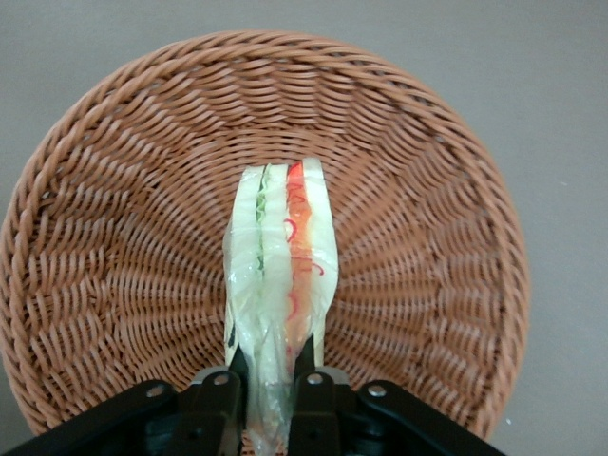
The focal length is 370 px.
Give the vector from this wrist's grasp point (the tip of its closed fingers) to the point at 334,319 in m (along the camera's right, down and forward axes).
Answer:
(0.031, 0.005, 0.082)

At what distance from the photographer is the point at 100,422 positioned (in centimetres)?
9.6

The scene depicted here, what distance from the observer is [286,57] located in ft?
0.634

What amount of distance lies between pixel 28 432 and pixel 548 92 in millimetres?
433

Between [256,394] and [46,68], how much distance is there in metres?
0.257

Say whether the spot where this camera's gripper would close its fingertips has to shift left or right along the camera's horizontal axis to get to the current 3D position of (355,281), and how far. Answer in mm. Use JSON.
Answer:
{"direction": "right", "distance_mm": 45}

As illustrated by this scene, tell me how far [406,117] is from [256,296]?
0.418ft

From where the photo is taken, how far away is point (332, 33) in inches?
9.54

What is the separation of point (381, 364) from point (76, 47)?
0.966 feet

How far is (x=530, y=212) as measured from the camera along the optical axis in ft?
0.822

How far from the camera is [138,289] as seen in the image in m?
0.245

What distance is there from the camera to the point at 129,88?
19.3 centimetres

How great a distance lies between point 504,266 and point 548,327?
0.100m

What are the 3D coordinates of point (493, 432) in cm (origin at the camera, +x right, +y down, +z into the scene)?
(13.5, 14.4, 26.4)

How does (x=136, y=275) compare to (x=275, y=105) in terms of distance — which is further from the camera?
(x=136, y=275)

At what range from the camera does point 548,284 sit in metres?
0.255

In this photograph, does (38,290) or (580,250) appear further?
(580,250)

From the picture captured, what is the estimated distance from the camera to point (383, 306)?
0.243m

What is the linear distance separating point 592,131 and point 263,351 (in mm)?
260

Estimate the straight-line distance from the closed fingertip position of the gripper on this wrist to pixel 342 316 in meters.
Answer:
0.089

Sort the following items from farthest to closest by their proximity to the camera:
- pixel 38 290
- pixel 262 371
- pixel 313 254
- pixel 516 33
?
1. pixel 516 33
2. pixel 38 290
3. pixel 313 254
4. pixel 262 371

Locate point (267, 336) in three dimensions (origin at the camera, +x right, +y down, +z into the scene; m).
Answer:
(-0.015, 0.039, 0.137)

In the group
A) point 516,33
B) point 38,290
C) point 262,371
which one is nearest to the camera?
point 262,371

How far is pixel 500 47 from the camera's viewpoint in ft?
0.793

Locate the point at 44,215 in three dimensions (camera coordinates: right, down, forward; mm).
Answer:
(-147, -10, 205)

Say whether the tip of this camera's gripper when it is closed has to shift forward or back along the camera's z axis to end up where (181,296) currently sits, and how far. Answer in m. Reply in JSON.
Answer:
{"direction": "forward", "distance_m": 0.082}
